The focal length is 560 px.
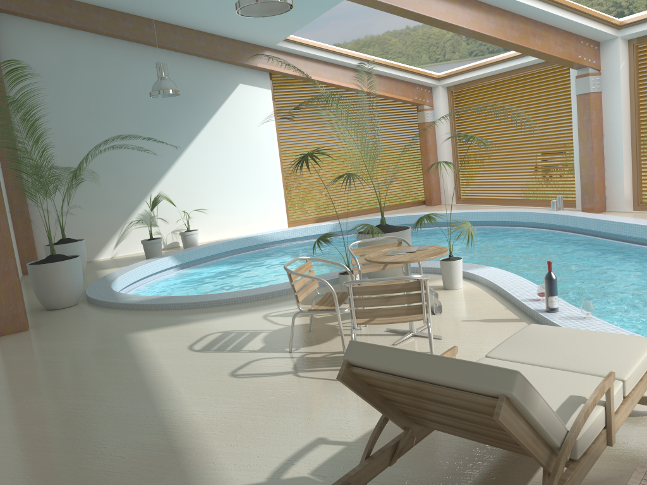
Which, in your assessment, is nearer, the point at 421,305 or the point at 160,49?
the point at 421,305

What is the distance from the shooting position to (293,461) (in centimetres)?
300

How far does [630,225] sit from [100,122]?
9.95m

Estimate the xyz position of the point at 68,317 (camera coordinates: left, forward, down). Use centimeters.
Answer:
(314, 689, 93)

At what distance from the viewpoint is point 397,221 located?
12.9m

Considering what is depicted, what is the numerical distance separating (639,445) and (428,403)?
1432 mm

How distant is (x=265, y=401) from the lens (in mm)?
3809

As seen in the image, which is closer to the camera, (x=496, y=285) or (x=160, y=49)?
(x=496, y=285)

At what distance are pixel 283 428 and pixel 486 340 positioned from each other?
1.93m

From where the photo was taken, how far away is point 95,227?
38.1 feet

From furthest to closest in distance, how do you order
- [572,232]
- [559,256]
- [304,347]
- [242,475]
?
[572,232] → [559,256] → [304,347] → [242,475]

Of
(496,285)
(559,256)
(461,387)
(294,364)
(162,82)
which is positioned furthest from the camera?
(162,82)

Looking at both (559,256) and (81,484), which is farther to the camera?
(559,256)

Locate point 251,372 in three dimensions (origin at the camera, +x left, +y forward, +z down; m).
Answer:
(0.56, 4.36, 1.02)

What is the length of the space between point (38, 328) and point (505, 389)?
6.23 metres

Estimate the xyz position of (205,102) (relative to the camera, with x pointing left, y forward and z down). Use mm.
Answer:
(2614, 12363, -3088)

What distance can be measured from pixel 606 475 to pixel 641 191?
8.92 meters

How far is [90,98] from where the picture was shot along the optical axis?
1137 centimetres

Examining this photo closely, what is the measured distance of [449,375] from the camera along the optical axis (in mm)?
1863

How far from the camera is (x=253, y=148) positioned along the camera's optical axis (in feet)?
42.4

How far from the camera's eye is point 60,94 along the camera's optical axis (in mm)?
11134

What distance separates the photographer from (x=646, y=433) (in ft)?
9.46

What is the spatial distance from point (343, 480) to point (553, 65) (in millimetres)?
11096
